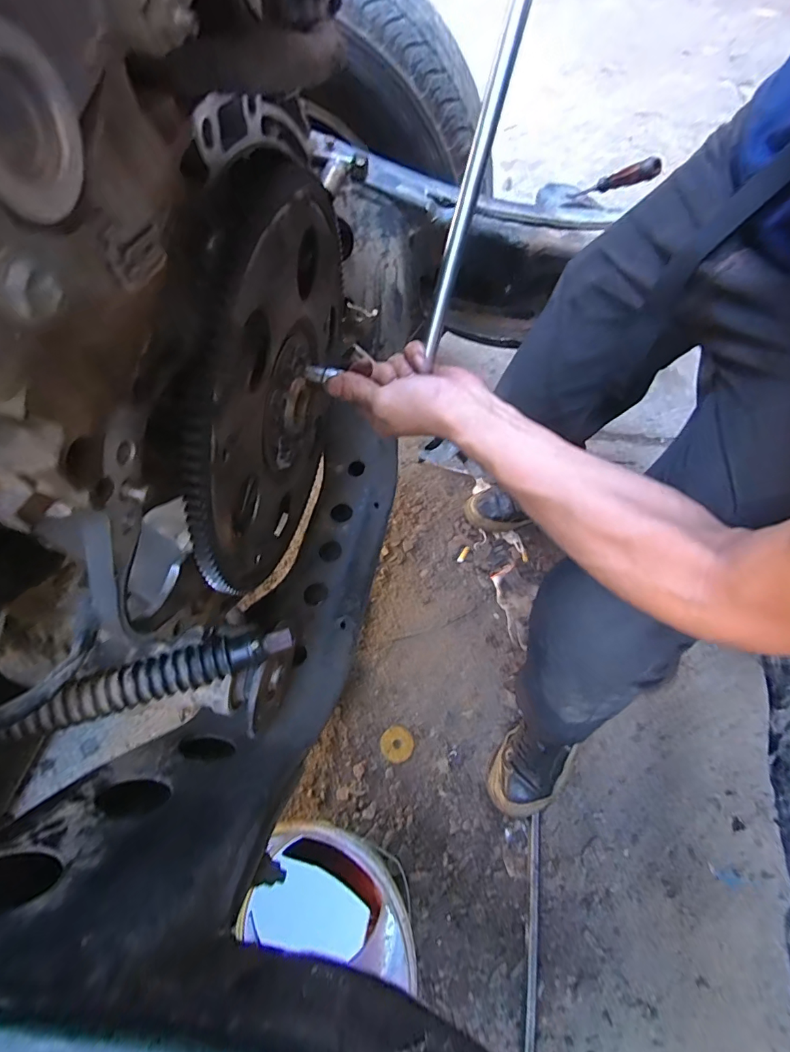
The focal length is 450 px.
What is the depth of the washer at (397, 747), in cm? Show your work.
Edge pixels: (397, 725), (397, 764)
Actual size across the line of sight ≈ 7.1 cm
Apparent size = 764 − 725 = 39 px
Depth = focal length × actual size / apparent size = 450 × 7.1 / 39 = 81.9 cm
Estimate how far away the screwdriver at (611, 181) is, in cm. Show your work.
Edge pixels: (569, 201), (662, 163)
Actual size across the line of sight ≈ 15.9 cm
Apparent size = √((662 − 569)² + (201 − 163)²) = 100 px
Depth = focal length × actual size / apparent size = 450 × 15.9 / 100 = 71.5 cm
